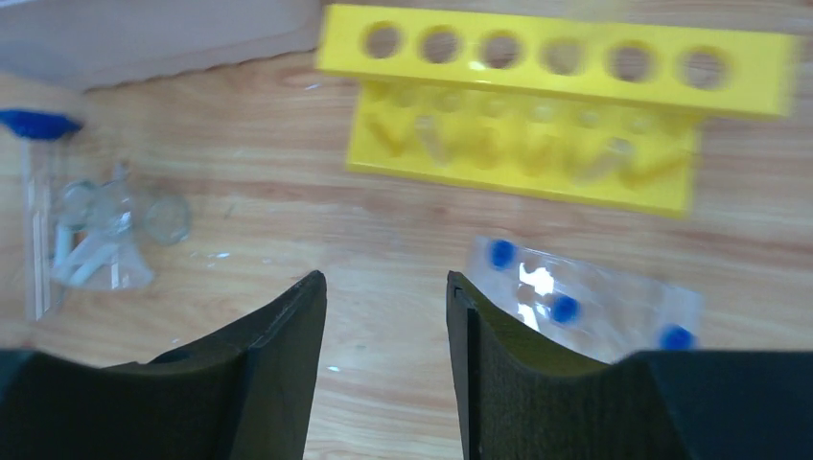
Operator: how far the blue cap @ (34, 125) from gripper fingers
A: 35.3 cm
B: 64.1 cm
C: 116.3 cm
D: 211.3 cm
Robot: A
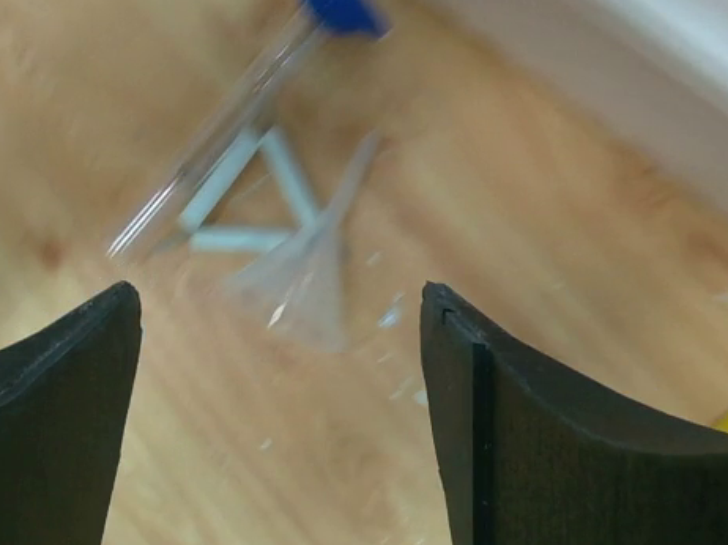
Operator: how far the blue cap from gripper fingers
A: 19.6 cm
B: 93.5 cm
C: 9.0 cm
D: 42.8 cm
Robot: A
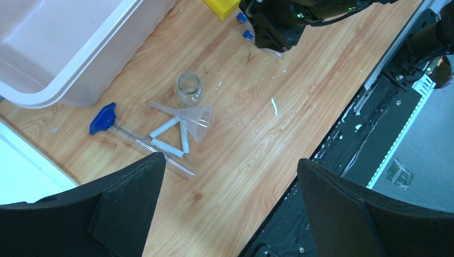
Operator: how far the funnel from gripper fingers
A: 21.8 cm
B: 11.3 cm
Robot: A
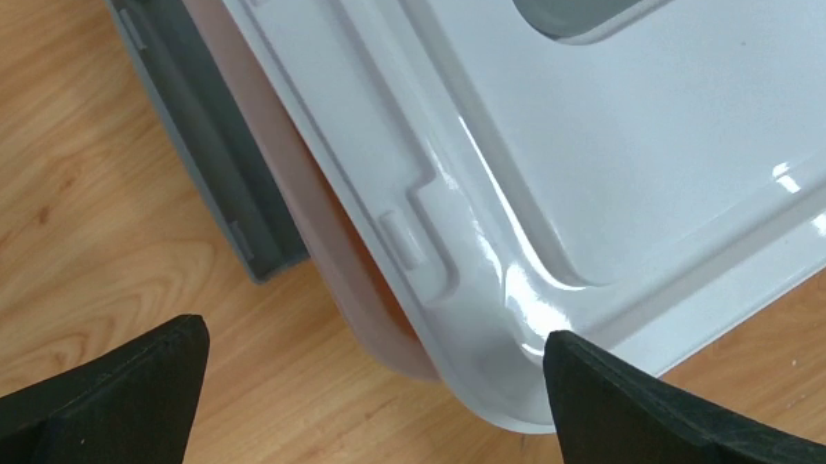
Operator: how far the lid @ (611, 165) from gripper fingers
A: 8.3 cm
B: 1.9 cm
C: 3.1 cm
D: 5.1 cm
Robot: A
